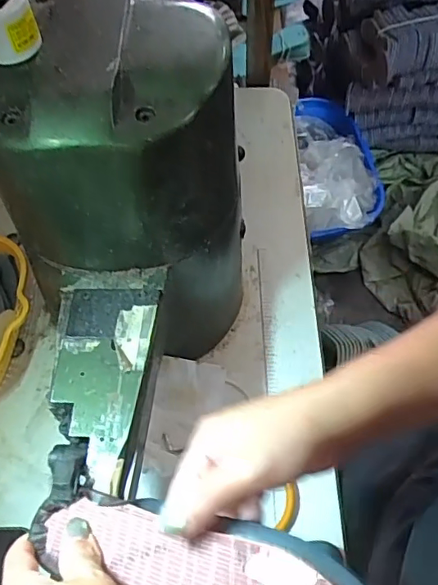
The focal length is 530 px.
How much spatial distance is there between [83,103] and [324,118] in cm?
141.6

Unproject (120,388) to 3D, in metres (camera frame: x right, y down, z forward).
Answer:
(-0.072, 0.071, 0.382)

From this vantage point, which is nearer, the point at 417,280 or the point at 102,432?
the point at 102,432

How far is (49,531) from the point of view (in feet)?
1.065

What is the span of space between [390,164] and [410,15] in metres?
0.404

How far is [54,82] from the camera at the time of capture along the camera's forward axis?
344 mm

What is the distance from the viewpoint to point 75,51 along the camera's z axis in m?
0.361

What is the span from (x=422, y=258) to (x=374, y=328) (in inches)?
11.56

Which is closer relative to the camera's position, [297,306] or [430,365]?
[430,365]

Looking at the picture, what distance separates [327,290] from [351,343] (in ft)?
0.875

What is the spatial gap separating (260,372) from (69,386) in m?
0.257

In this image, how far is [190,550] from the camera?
0.295 meters

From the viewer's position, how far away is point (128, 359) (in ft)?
1.291

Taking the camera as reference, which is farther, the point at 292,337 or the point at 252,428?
the point at 292,337

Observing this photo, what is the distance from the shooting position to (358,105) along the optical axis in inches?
63.55

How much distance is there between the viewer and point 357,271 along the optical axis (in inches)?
60.67

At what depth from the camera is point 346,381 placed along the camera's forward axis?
30.8 centimetres

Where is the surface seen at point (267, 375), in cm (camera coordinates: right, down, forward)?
(5.4, 9.3, 58.3)

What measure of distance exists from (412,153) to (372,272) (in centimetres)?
47.1

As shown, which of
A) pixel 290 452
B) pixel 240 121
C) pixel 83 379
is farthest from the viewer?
pixel 240 121

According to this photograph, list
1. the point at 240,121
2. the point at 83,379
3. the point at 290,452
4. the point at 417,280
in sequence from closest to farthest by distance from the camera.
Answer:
the point at 290,452 < the point at 83,379 < the point at 240,121 < the point at 417,280

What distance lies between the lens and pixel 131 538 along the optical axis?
31.1cm

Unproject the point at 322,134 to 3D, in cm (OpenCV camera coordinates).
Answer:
(30.3, -46.3, 158.6)
